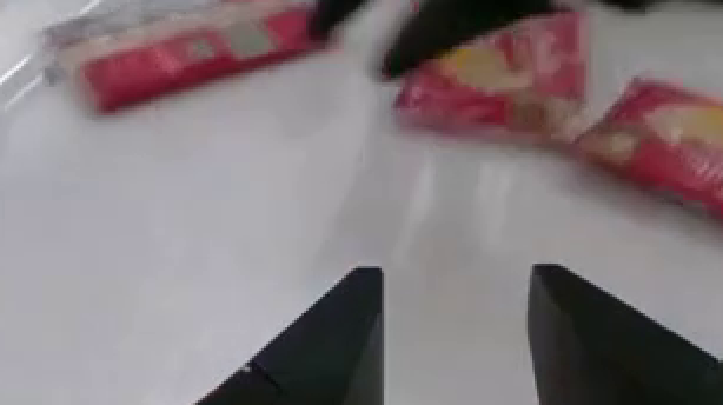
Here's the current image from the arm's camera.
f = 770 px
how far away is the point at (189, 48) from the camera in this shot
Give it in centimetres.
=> About 45.7 centimetres
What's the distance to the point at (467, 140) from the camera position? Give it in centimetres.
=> About 41.6 centimetres
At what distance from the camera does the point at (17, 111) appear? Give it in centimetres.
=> About 42.5 centimetres
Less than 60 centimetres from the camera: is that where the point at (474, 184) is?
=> Yep
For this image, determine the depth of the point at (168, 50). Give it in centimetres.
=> About 45.6 centimetres
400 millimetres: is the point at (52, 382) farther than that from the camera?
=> Nope
